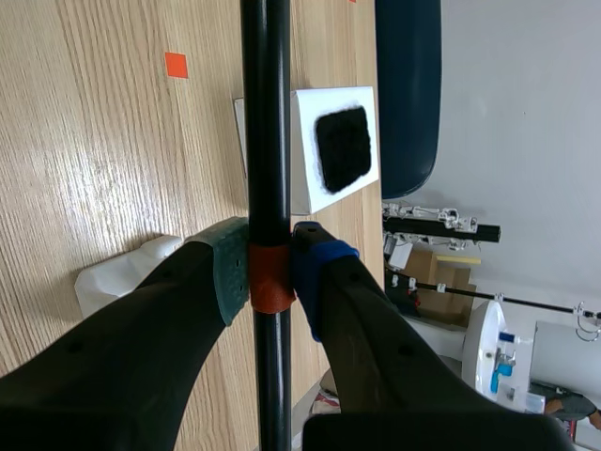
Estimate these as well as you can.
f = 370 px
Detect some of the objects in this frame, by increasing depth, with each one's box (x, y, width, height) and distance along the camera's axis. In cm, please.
orange square sticker: [165, 53, 23, 25]; 30.4 cm
white box: [234, 86, 145, 129]; 34.3 cm
dark blue chair: [376, 0, 65, 199]; 58.7 cm
cardboard box: [403, 250, 72, 77]; 225.2 cm

